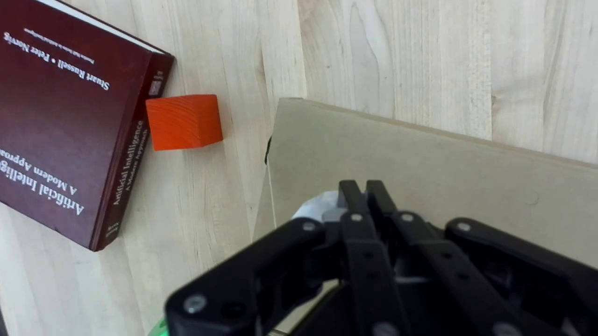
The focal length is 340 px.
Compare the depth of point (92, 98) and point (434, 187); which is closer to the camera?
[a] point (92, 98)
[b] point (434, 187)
[b]
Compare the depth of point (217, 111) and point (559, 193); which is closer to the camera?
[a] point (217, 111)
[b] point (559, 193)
[b]
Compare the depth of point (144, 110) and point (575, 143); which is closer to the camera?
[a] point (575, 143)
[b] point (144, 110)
[a]
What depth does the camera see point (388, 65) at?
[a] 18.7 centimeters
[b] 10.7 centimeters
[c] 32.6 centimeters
[c]
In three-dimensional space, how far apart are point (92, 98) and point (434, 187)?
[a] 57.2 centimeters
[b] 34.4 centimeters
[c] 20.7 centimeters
[b]
